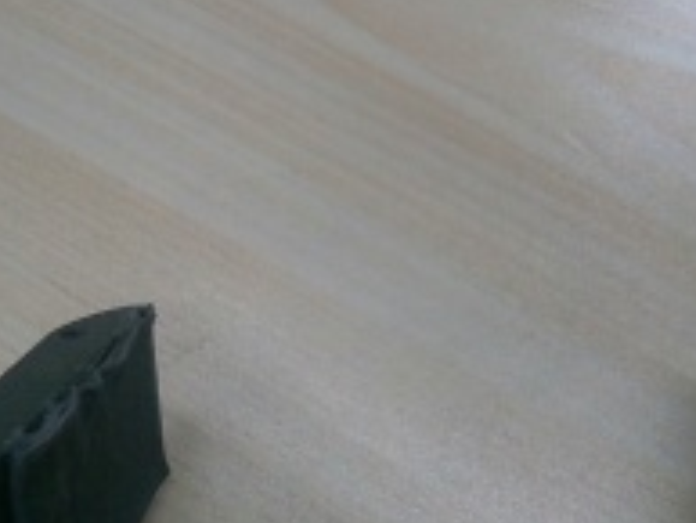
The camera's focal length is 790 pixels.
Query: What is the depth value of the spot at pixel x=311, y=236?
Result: 125 mm.
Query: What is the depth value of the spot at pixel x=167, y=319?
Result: 119 mm.
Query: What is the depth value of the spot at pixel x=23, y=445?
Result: 64 mm.
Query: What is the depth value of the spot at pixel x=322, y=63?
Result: 143 mm.
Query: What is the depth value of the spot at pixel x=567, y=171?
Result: 130 mm.
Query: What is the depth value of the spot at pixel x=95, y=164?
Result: 134 mm.
